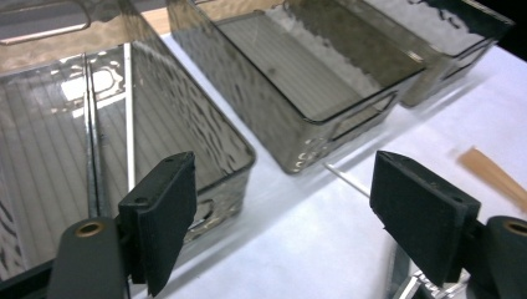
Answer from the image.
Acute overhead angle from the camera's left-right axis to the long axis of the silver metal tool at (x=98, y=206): 68°
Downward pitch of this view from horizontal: 54°
